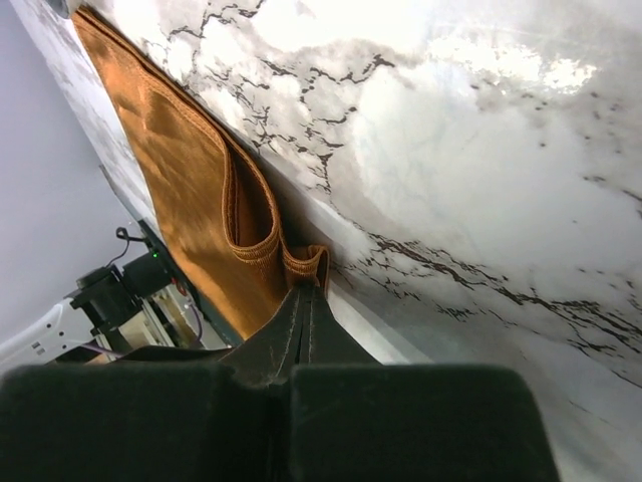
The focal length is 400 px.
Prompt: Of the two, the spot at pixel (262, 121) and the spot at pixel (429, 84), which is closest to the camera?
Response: spot at pixel (429, 84)

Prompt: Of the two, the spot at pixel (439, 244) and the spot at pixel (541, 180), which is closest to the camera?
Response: spot at pixel (541, 180)

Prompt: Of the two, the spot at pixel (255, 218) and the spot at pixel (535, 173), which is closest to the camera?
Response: spot at pixel (535, 173)

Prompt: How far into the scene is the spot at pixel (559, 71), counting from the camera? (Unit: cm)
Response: 5.5

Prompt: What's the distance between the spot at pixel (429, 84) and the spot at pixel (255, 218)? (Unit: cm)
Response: 11.0

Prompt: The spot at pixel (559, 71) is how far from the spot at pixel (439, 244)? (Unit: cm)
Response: 4.7

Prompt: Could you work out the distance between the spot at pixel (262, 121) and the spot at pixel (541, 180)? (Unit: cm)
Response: 9.3

